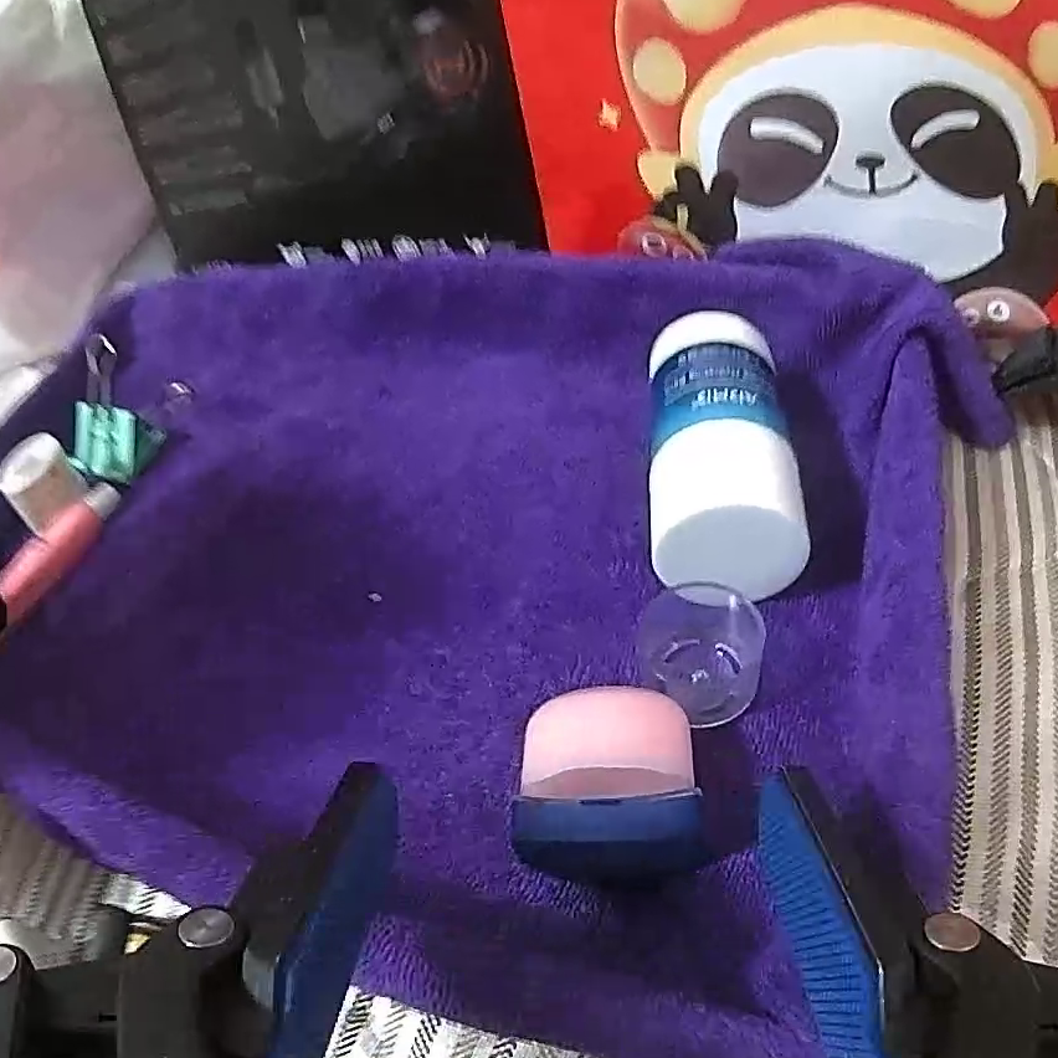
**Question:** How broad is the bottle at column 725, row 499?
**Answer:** 3.3 cm.

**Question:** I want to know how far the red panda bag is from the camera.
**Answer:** 15.2 cm.

